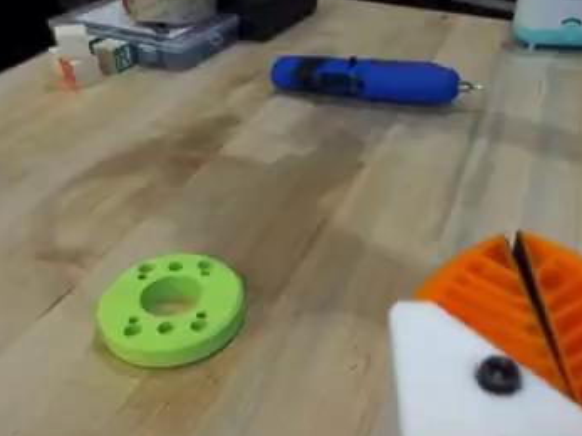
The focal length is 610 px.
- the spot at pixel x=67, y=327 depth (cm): 40.4
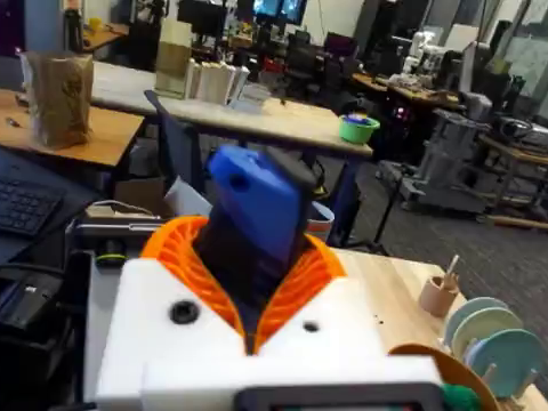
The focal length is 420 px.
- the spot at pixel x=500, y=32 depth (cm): 477.3
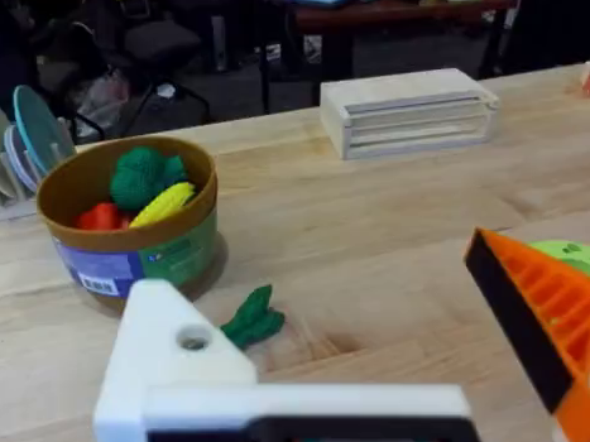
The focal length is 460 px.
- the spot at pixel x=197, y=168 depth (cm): 39.2
